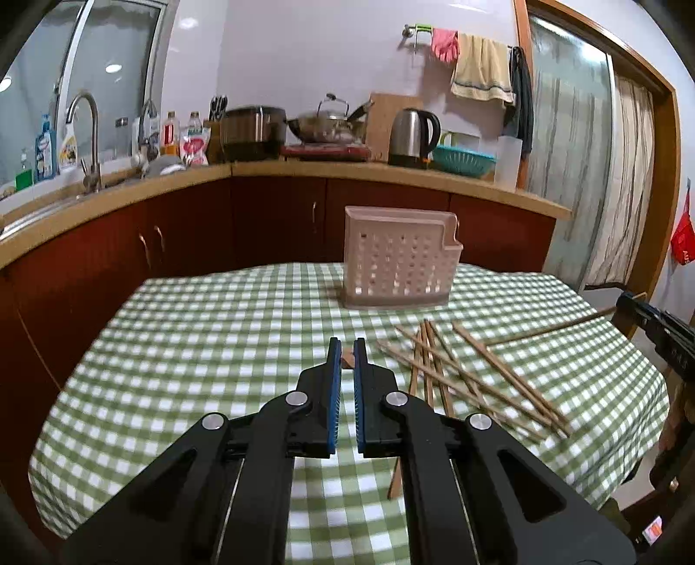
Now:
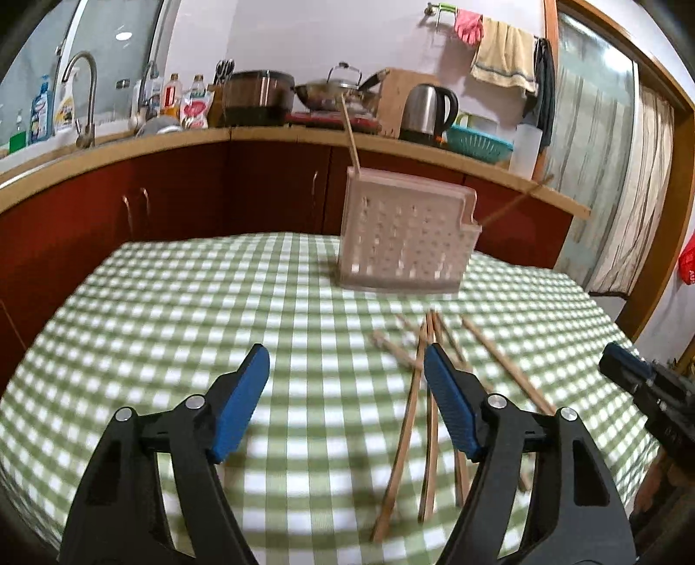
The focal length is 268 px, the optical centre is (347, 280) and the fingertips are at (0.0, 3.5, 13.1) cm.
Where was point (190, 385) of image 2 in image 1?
[233, 396]
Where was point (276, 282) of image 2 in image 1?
[293, 307]
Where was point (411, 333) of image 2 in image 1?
[408, 340]
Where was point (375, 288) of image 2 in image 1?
[376, 306]
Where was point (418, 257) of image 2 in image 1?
[410, 277]
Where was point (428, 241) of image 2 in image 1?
[417, 264]
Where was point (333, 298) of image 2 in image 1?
[342, 317]
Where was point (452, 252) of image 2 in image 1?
[439, 270]
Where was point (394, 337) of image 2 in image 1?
[394, 344]
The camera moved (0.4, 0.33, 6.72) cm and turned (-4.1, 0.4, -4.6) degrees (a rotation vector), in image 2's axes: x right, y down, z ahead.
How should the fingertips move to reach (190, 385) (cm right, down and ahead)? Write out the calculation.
Match in image 1: (233, 396)
Lens distortion: too large to triangulate
Depth by eye ~ 18.7 cm
Right of the camera ~ -13.5 cm
Down from the camera ~ 8.9 cm
Offset = (right, down, depth) - fingertips = (-13.5, 8.9, 18.7) - (0.0, 3.5, 13.1) = (-13.5, 5.4, 5.6) cm
Between the fingers? no
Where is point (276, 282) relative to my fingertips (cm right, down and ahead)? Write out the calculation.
Match in image 1: (293, 307)
Lens distortion: small
Without the rotation = (293, 307) rotated by (4.1, -0.4, 4.6) degrees = (290, 283)
Shift in x = 290 - 276 = 14 px
Pixels from centre = 290 - 347 = -57 px
Depth = (focal length * move right - pixels from centre * move ahead) / shift = (268 * 0.4 - (-57) * 6.72) / 14 = (107.2 - (-383.04)) / 14 = 490.24 / 14 = 35.0 cm
Right of the camera ~ -9.5 cm
Down from the camera ~ 0.2 cm
Offset = (right, down, depth) - fingertips = (-9.5, 0.2, 35.0) - (0.0, 3.5, 13.1) = (-9.5, -3.3, 21.9) cm
Between the fingers? no
